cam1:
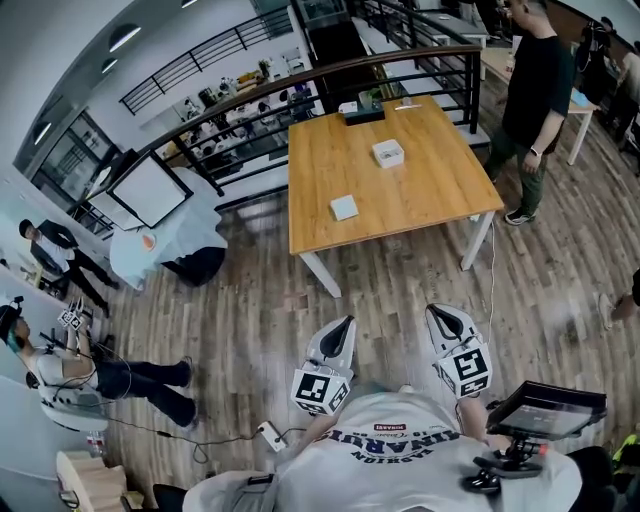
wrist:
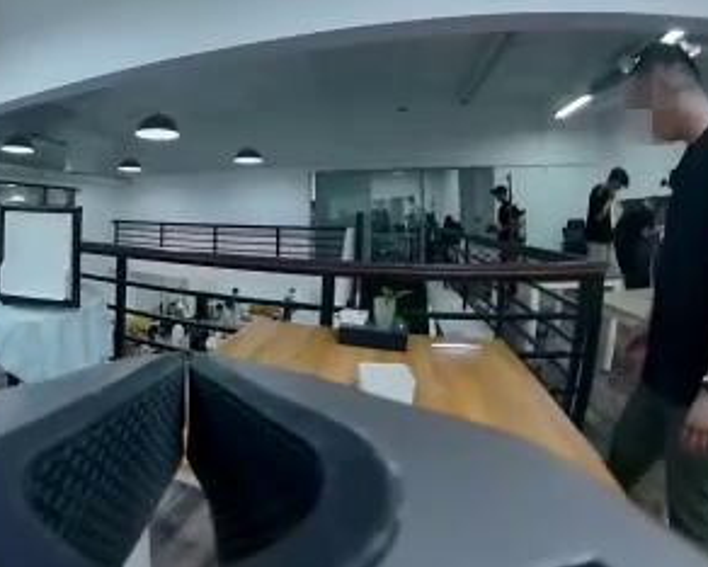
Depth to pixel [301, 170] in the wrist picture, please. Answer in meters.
~6.38 m
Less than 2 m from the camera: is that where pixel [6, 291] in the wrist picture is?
Yes
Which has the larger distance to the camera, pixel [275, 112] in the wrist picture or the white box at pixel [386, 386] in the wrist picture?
Pixel [275, 112] in the wrist picture
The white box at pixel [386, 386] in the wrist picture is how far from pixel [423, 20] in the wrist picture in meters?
~1.61 m
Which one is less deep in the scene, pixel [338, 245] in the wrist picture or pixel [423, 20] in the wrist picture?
Pixel [423, 20] in the wrist picture
